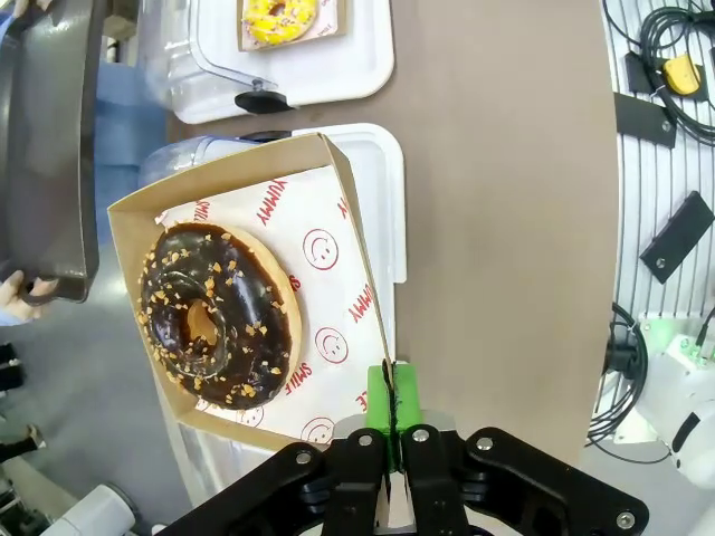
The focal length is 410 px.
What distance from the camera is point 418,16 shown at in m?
0.408

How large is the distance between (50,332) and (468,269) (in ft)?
7.167

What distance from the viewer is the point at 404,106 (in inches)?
17.03

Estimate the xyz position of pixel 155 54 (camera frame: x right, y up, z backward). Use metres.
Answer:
(-0.265, 0.305, -0.453)

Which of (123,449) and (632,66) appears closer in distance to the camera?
(632,66)

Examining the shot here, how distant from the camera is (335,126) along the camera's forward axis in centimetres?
43.6

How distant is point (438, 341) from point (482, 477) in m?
0.393

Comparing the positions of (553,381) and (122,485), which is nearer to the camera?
(553,381)

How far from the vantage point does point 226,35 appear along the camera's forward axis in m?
0.433

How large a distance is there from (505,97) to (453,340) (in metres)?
0.295

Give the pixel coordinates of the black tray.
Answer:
(50,146)

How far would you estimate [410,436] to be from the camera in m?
0.103

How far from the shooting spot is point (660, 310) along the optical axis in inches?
22.29

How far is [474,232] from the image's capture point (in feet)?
1.472

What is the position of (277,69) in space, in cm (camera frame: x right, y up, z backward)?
(-8.6, 24.8, -43.8)

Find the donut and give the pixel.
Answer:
[215,316]

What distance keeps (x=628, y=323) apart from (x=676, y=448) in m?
0.233

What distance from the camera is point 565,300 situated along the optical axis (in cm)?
44.6

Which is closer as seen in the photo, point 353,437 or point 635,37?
point 353,437
